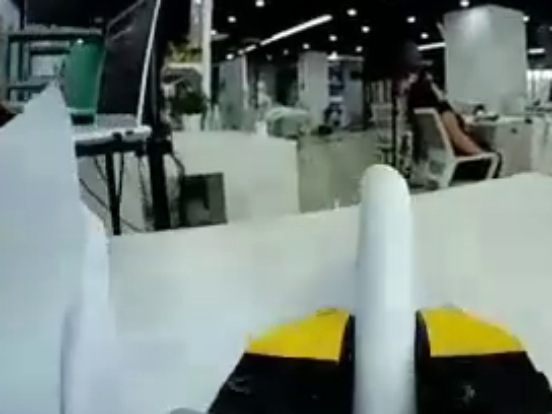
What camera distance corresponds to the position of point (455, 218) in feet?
2.045

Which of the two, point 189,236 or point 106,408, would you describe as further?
point 189,236

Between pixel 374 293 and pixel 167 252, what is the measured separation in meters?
0.479

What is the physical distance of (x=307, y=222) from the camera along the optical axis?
2.188 ft

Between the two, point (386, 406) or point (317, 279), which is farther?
point (317, 279)

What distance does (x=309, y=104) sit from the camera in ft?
17.639

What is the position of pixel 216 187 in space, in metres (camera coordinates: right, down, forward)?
(-0.289, -0.085, 2.052)

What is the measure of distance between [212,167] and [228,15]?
400.0 cm

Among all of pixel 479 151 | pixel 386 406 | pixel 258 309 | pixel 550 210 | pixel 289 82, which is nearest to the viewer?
pixel 386 406

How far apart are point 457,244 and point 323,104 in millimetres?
5080

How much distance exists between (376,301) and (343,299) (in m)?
0.309

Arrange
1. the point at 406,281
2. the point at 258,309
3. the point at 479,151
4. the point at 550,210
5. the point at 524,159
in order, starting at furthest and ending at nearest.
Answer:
1. the point at 524,159
2. the point at 479,151
3. the point at 550,210
4. the point at 258,309
5. the point at 406,281

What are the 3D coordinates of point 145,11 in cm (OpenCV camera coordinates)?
(-25.9, -34.0, 70.6)

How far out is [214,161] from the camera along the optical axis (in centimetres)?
211.0

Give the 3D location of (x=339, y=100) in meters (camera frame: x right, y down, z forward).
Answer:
(0.816, -1.378, 5.368)

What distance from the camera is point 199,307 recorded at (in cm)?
39.7

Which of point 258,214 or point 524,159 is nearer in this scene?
point 258,214

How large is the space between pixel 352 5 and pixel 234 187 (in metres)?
3.974

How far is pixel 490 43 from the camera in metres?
4.810

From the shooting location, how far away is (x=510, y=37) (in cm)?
478.4

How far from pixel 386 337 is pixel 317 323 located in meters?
0.018

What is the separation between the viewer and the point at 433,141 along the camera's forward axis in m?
2.671

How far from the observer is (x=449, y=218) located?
25.04 inches
